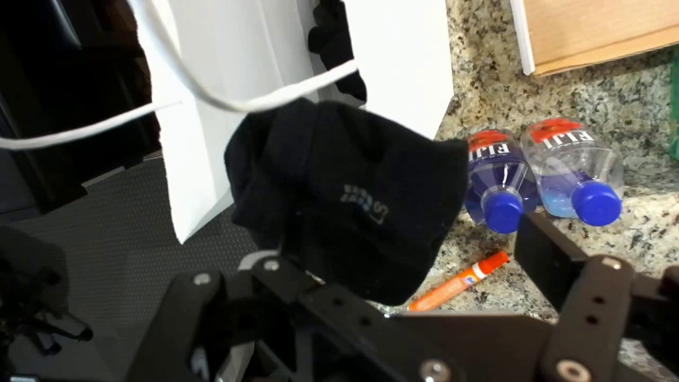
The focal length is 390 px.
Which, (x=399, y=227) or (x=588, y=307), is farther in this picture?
(x=399, y=227)

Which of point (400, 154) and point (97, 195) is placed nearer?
point (400, 154)

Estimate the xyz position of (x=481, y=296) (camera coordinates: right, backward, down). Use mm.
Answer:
(153, -425, 115)

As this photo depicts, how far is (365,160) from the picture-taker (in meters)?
0.152

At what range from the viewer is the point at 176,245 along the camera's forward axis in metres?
1.876

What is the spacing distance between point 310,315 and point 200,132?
15.3 cm

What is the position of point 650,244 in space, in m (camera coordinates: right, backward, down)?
(0.283, -0.357, 0.049)

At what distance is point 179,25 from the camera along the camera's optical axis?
0.198 meters

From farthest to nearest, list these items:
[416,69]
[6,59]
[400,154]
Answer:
[6,59] → [416,69] → [400,154]

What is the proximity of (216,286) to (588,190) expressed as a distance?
30.3 cm

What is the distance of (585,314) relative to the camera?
8.8 centimetres

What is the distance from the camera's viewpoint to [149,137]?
157.0cm

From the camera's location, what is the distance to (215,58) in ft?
0.763

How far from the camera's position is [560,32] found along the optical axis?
405mm

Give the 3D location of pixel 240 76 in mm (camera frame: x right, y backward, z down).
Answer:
(-69, -264, -79)

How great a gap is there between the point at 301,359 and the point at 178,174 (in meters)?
0.135

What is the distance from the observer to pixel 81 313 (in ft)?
7.520

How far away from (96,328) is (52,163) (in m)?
1.782

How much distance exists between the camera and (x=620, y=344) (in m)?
0.080

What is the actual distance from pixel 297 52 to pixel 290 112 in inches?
10.28

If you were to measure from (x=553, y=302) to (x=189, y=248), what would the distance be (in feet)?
6.284

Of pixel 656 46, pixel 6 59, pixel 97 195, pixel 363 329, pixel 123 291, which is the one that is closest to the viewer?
pixel 363 329
